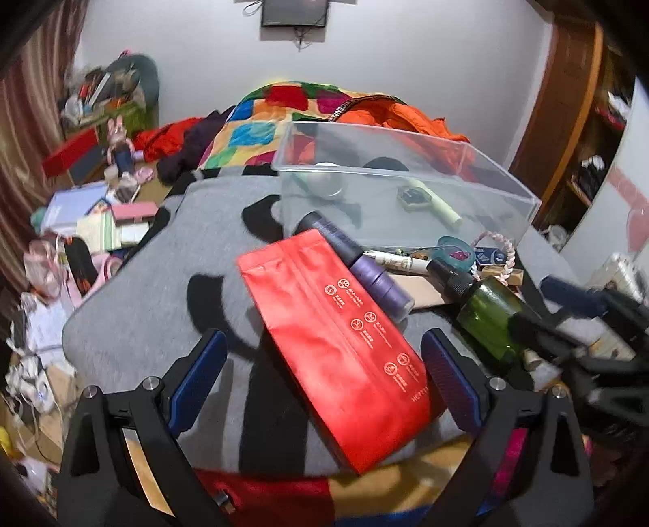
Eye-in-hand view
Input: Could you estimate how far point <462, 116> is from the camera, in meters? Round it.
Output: about 1.59 m
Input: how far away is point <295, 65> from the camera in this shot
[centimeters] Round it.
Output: about 127 cm
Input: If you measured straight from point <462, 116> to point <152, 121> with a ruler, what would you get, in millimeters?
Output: about 2446 mm
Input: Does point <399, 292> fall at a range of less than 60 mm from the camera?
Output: no
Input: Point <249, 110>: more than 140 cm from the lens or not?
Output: no
